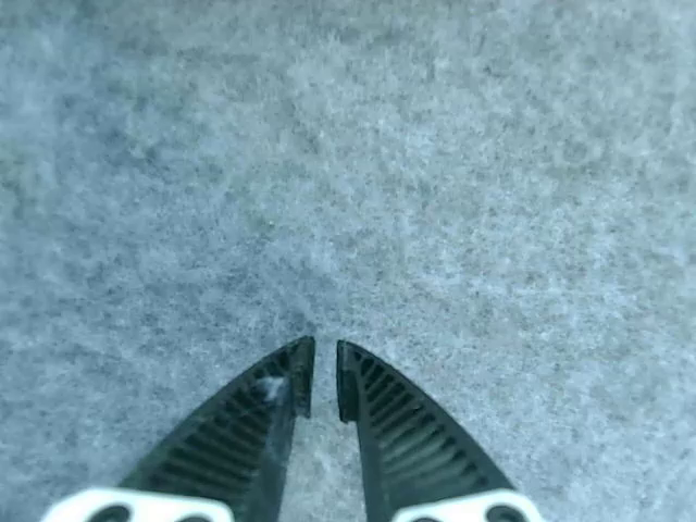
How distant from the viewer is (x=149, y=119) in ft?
0.45

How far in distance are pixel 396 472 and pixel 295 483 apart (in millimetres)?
53

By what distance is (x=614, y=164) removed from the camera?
14.8 cm

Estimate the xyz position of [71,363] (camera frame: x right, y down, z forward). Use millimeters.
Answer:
(-75, 26, 127)

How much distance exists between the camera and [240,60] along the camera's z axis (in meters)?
0.14

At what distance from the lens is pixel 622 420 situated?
0.459 feet

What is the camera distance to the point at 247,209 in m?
0.14

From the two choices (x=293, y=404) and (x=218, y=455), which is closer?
(x=218, y=455)

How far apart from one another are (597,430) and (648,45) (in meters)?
0.12

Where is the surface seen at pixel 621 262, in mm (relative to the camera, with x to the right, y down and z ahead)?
(77, 0, 145)

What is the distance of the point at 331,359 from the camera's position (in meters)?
0.13

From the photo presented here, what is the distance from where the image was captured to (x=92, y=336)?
0.420ft

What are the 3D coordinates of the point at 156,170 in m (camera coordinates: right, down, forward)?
(-0.056, -0.025, 0.134)

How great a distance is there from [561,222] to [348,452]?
8.9cm

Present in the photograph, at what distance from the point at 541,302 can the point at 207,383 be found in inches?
3.75

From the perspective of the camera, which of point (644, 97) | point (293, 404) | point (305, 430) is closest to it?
point (293, 404)

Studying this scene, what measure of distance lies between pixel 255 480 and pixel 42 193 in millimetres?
99

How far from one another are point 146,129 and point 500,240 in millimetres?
104

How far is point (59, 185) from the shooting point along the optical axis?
132 millimetres

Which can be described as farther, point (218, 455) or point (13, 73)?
point (13, 73)

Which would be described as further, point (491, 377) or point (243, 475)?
point (491, 377)

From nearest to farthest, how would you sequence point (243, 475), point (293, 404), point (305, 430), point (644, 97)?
point (243, 475) < point (293, 404) < point (305, 430) < point (644, 97)

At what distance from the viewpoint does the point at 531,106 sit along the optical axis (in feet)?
0.48
